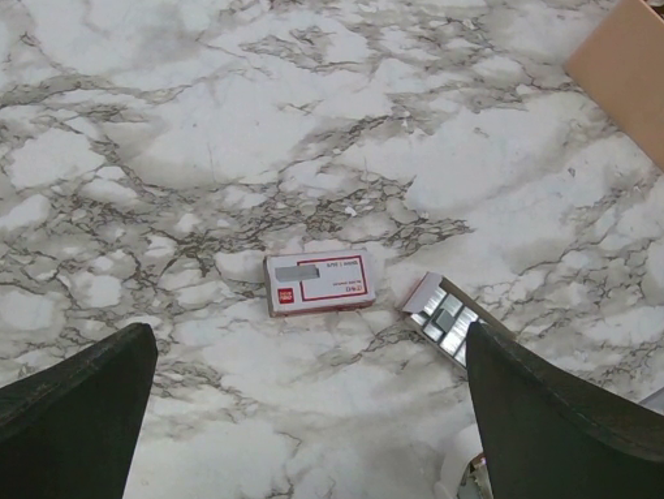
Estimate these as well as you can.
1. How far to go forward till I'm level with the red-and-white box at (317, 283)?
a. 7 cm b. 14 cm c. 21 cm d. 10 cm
b
